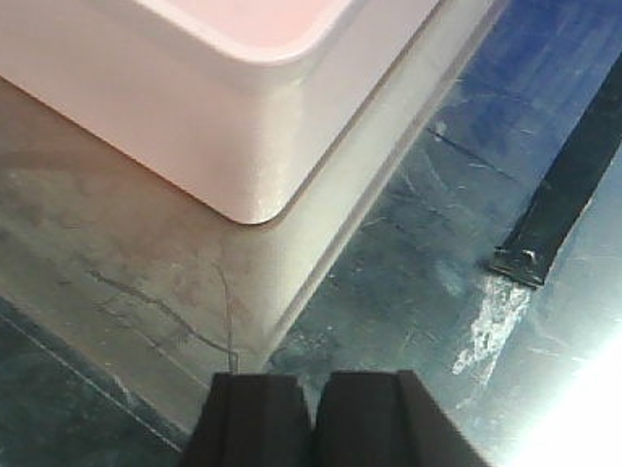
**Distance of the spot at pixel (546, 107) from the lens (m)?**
That's 0.29 meters.

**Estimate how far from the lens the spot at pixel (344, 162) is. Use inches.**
The spot at pixel (344, 162) sits about 11 inches away.

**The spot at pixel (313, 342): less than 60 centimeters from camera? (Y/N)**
Y

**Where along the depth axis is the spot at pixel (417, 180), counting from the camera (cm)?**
Roughly 27 centimeters.

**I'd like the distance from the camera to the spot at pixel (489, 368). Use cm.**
Somewhere near 24 centimeters.

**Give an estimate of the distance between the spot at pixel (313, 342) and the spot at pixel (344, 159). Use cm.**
My estimate is 7 centimeters.

